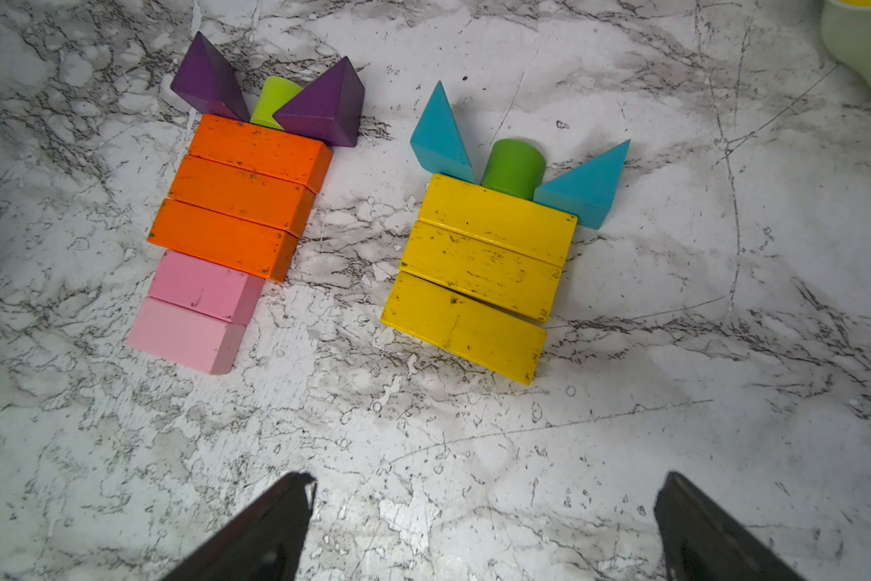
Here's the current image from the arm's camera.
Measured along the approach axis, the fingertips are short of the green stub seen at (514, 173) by 160mm.
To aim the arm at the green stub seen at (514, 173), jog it 15mm to the right and 52mm up.
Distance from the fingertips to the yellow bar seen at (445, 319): 117mm.
